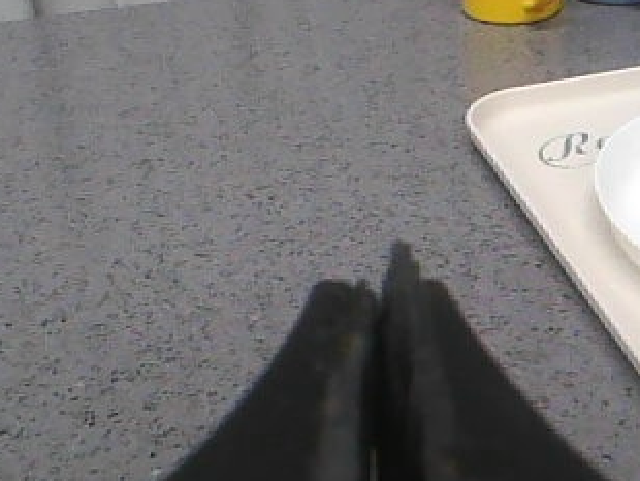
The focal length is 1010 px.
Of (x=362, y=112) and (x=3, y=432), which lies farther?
(x=362, y=112)

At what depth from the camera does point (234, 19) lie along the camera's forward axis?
70.0cm

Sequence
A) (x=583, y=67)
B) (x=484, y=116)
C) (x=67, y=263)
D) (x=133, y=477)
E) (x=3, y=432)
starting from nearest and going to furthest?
1. (x=133, y=477)
2. (x=3, y=432)
3. (x=67, y=263)
4. (x=484, y=116)
5. (x=583, y=67)

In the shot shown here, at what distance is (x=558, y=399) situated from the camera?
34.7cm

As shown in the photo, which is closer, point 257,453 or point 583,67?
point 257,453

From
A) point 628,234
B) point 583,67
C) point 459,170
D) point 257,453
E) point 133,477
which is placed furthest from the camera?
point 583,67

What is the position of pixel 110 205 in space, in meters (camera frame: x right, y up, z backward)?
(-0.099, 0.017, -0.491)

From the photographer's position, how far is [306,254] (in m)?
0.436

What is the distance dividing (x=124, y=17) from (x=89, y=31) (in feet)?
0.104

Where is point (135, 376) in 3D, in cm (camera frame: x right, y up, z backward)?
(-6.6, -4.8, -38.1)

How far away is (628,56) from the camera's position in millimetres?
586

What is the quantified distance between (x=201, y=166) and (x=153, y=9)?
0.854 feet

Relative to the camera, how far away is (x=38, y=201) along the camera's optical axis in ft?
1.638

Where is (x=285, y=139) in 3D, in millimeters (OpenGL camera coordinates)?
(-18, 53, -534)

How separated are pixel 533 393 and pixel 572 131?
19.7 centimetres

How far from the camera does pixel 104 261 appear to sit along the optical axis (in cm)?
44.9

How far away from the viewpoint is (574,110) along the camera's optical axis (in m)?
0.527

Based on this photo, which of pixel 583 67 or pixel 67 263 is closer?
pixel 67 263

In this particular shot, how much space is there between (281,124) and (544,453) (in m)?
0.477

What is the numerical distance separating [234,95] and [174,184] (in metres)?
0.105

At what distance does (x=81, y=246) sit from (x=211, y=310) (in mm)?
84

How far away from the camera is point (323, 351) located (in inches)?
3.91

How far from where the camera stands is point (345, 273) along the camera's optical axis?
0.422m
